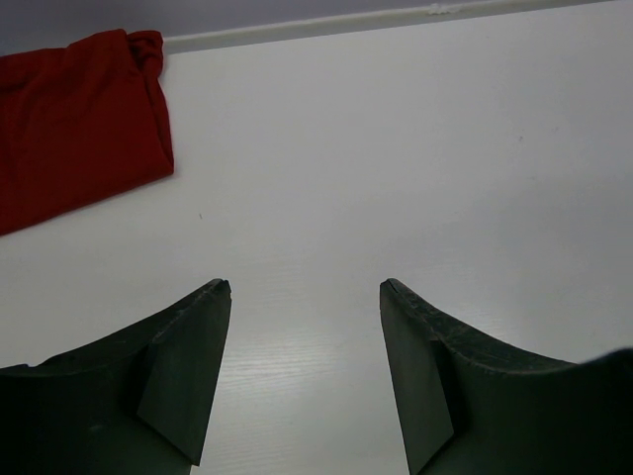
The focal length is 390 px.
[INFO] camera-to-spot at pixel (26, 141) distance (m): 0.430
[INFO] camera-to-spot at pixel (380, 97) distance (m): 0.461
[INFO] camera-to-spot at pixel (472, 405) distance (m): 0.062
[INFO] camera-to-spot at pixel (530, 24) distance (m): 0.491
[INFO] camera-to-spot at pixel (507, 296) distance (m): 0.365
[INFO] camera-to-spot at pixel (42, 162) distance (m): 0.424
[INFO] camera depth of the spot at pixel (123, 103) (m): 0.443
